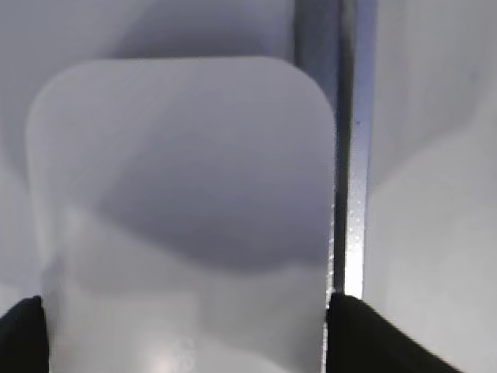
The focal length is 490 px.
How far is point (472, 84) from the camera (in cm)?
12.9
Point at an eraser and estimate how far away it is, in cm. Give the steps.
Location: (181, 262)
Endpoints: (42, 270), (327, 270)
Span in pixels = 327 - 42 = 285 px
True span ≈ 6.2 cm
Depth = focal length * true span / span in pixels = 490 * 6.2 / 285 = 10.7 cm
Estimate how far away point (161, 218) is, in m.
0.103
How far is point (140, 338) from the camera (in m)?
0.111
